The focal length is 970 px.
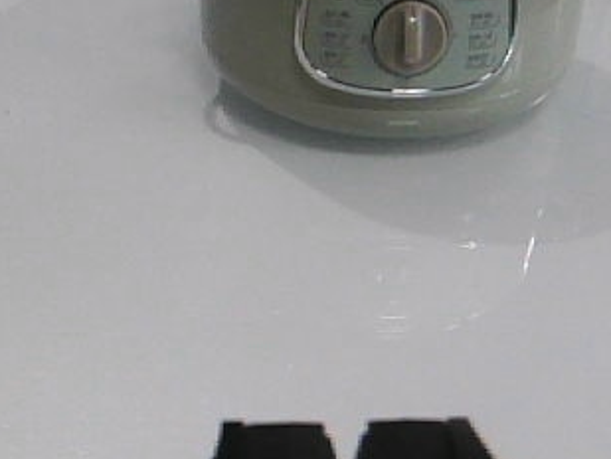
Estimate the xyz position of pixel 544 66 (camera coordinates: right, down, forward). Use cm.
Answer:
(14.4, -9.8, 58.2)

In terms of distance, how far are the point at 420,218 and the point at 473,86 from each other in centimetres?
8.2

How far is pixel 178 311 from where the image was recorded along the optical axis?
474 mm

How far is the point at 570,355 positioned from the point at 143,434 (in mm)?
195

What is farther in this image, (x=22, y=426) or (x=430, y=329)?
(x=430, y=329)

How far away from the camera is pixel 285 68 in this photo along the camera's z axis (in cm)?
56.2

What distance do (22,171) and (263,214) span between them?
0.487 ft

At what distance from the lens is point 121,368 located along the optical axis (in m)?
0.441

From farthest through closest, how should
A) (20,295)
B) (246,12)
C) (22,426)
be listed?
(246,12) → (20,295) → (22,426)

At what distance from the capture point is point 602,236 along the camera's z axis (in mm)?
527

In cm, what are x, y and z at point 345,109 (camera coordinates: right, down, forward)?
(2.3, -6.9, 56.1)

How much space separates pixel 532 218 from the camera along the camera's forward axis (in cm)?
54.0

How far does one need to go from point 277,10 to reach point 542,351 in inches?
9.39

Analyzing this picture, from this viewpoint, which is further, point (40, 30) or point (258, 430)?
point (40, 30)

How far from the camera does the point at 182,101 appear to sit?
644 millimetres

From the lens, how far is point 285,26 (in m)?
0.546

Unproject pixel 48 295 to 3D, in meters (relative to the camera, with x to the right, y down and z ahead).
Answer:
(-0.126, 0.033, 0.483)

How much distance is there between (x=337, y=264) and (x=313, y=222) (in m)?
0.039

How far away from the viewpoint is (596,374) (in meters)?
0.437

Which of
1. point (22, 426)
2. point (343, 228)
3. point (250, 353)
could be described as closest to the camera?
point (22, 426)

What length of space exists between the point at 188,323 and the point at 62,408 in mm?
73

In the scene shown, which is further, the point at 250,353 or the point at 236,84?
the point at 236,84

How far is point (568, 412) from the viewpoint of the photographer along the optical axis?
1.370ft
